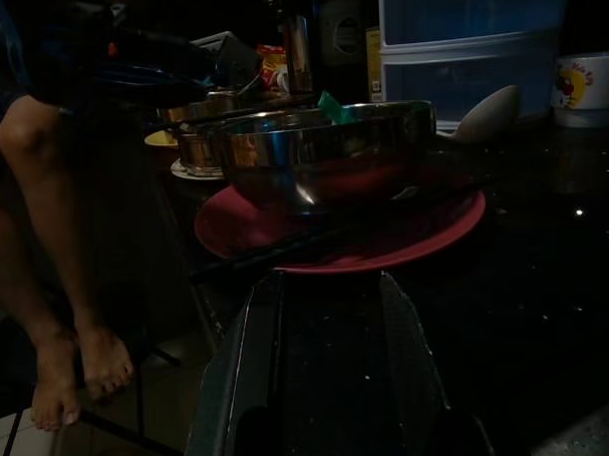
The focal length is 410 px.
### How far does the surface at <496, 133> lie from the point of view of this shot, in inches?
Its depth is about 17.9 in.

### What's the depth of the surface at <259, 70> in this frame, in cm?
It's about 116.7 cm away.

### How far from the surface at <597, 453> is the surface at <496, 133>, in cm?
Around 38.9 cm.

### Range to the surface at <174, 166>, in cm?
It's 53.8 cm away.

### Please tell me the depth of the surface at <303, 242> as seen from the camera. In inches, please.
About 9.3 in from the camera.

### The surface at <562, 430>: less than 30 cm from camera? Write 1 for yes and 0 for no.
1

